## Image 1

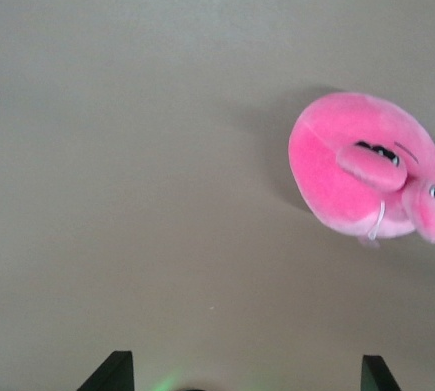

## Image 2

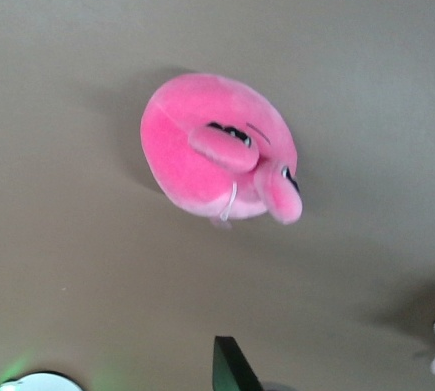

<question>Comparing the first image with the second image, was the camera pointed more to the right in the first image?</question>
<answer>no</answer>
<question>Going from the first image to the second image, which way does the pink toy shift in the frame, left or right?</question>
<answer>left</answer>
